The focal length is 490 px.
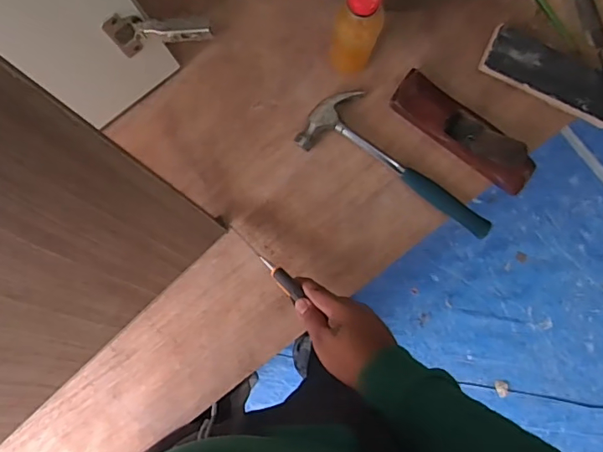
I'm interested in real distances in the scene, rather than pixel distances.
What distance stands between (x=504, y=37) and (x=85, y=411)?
0.698 meters

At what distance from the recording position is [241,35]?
613 mm

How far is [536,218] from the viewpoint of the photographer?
1.255 m

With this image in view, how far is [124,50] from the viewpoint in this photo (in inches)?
20.70

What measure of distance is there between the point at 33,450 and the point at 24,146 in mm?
439

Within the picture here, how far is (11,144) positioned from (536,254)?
120.7 cm

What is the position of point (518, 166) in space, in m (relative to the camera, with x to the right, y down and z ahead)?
(0.256, -0.070, 0.582)

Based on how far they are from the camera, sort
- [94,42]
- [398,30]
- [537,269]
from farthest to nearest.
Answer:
[537,269]
[398,30]
[94,42]

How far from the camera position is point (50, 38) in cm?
47.1

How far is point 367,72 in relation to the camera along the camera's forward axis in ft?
2.000

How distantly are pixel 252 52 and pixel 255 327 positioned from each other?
34.3cm

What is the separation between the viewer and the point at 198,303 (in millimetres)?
622

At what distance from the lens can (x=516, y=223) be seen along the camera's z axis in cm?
126.0

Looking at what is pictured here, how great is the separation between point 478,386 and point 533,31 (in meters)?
0.895

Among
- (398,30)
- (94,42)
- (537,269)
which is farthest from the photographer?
(537,269)

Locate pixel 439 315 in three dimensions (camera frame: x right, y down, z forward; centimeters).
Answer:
(34.5, 22.5, 123.9)

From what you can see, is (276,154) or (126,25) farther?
(276,154)

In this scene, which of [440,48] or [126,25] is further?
[440,48]

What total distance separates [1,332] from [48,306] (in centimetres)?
4.7

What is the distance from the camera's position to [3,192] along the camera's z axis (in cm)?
39.1

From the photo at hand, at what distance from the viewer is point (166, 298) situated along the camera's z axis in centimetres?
61.9

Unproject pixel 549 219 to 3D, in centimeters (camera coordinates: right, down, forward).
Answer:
(62.9, -1.6, 125.3)

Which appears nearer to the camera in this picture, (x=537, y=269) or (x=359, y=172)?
(x=359, y=172)
